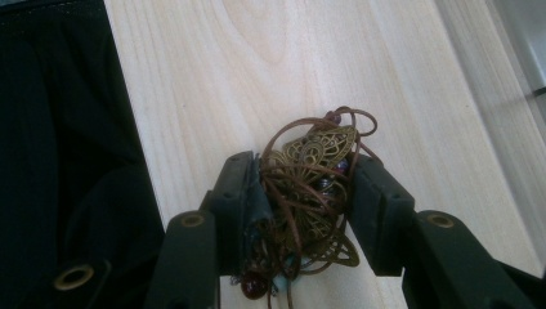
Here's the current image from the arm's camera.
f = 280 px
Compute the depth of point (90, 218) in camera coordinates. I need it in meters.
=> 0.188 m
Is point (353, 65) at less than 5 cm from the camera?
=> no
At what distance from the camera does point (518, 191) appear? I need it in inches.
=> 4.5 in
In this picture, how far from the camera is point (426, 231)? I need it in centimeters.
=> 6.1 cm
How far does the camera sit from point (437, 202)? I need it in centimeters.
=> 11.3 cm
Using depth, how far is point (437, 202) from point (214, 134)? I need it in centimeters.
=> 9.5 cm
